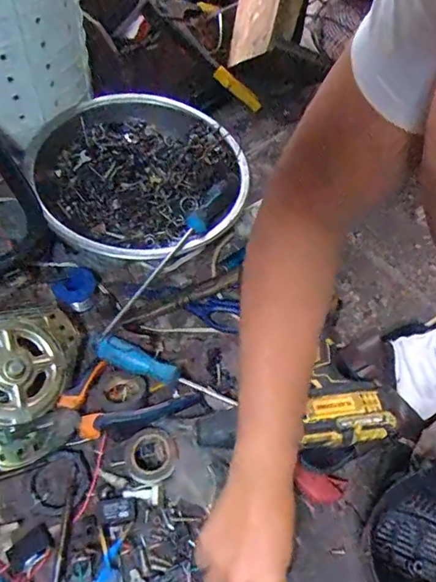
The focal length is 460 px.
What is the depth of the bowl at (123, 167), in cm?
64.2
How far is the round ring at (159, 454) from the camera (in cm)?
47.9
